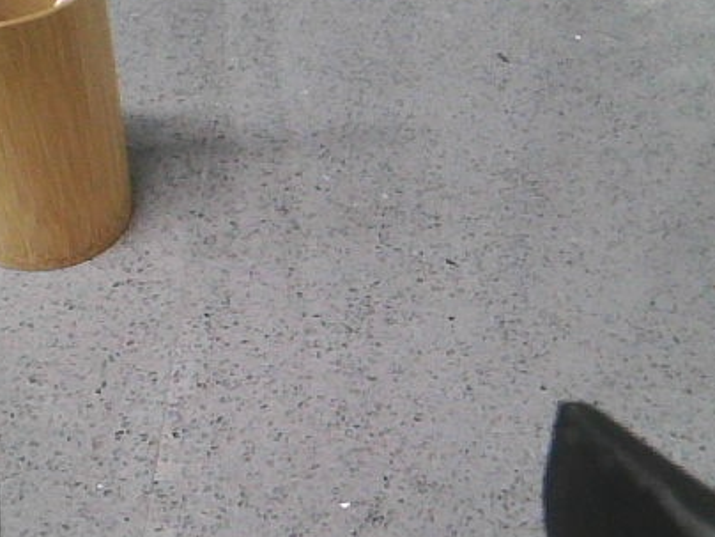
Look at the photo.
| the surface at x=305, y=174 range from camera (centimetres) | 44.5 |
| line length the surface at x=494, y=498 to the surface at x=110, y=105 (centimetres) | 21.6 |
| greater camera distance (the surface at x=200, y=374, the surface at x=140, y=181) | surface at x=140, y=181 |
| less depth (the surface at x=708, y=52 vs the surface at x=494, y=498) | surface at x=494, y=498 |
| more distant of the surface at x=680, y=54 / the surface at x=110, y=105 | surface at x=680, y=54 |
